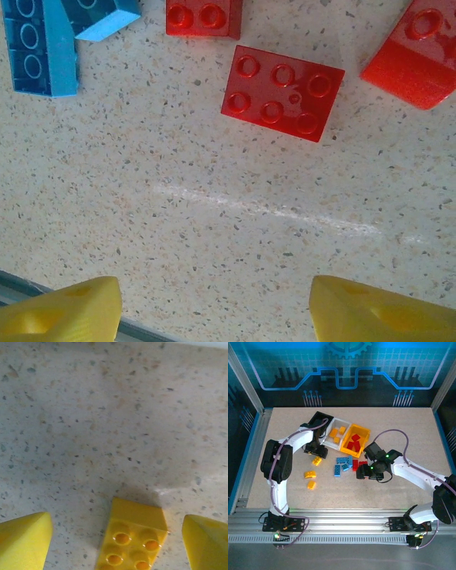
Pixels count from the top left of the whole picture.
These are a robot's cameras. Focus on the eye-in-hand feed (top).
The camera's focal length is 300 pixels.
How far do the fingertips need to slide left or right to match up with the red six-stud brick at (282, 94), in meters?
right: 0.030 meters
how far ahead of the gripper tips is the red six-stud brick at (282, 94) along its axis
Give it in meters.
0.066 meters
